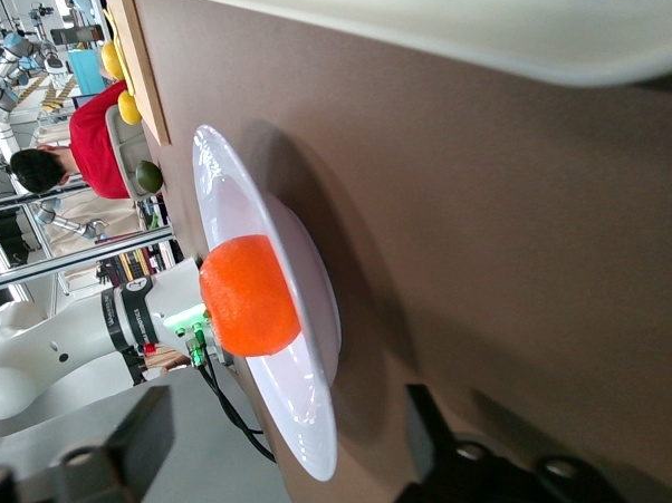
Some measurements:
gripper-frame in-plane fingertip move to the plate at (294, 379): 4 mm to the left, then 52 mm down
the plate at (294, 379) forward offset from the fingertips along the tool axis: 125 mm
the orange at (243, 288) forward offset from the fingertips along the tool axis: 67 mm
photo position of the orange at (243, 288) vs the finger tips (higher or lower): higher
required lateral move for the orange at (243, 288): left
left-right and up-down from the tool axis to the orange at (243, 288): 27 mm to the left, then 25 mm up
